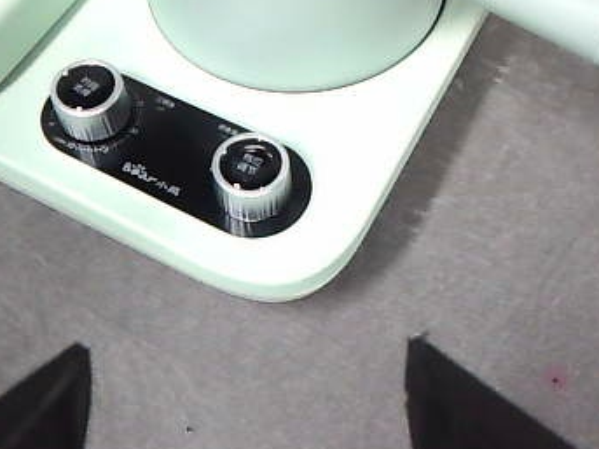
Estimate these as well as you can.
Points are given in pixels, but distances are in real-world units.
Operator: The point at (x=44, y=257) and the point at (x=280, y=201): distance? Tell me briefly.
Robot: Estimated: 13.4 centimeters.
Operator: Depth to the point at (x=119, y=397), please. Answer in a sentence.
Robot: It's about 35.5 centimeters away.
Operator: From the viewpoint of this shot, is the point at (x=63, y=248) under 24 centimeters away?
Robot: No
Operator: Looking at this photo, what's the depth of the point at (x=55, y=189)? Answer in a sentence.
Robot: I'd estimate 34.7 centimeters.
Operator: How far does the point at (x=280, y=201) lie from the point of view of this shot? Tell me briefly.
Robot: 33.4 centimeters from the camera.
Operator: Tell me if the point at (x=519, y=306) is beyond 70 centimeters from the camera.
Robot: No
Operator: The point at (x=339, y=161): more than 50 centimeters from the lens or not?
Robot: No
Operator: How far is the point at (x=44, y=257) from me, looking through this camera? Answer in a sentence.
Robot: Its depth is about 38.8 centimeters.
